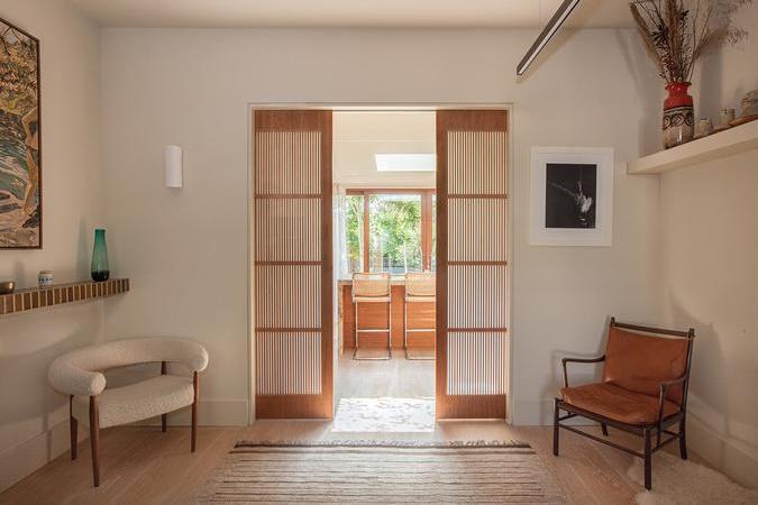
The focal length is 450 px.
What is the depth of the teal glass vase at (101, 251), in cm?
299.4
